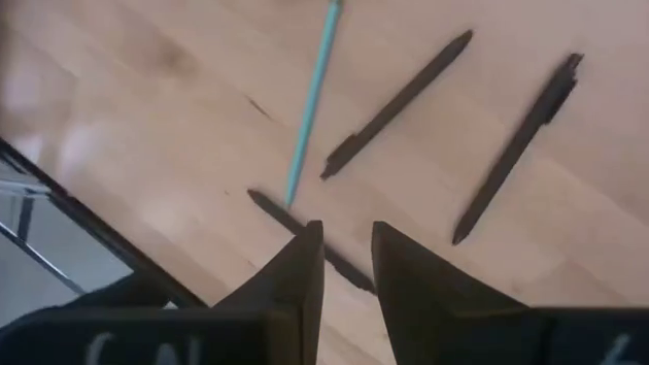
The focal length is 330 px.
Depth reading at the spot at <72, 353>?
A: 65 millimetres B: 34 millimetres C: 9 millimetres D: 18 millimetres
B
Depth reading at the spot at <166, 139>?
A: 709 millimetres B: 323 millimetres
B
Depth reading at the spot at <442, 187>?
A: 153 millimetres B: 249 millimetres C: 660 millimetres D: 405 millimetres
B
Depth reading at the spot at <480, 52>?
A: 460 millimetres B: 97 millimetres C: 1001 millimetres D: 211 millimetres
D
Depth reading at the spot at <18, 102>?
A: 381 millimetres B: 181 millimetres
A
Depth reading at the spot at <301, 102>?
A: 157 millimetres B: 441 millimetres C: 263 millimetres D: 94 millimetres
C
